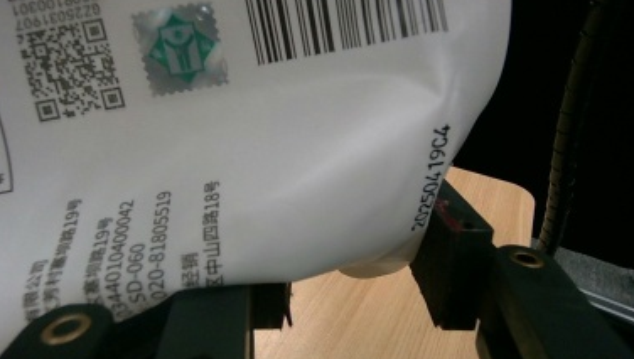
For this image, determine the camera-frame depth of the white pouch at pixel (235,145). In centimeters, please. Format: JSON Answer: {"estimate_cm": 7.2}
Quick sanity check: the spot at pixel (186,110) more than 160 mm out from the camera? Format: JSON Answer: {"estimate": false}
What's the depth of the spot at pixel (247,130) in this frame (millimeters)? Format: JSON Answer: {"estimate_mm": 73}
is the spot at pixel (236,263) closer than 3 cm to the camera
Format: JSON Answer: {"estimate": false}
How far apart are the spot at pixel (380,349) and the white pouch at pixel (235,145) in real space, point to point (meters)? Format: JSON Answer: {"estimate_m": 0.178}
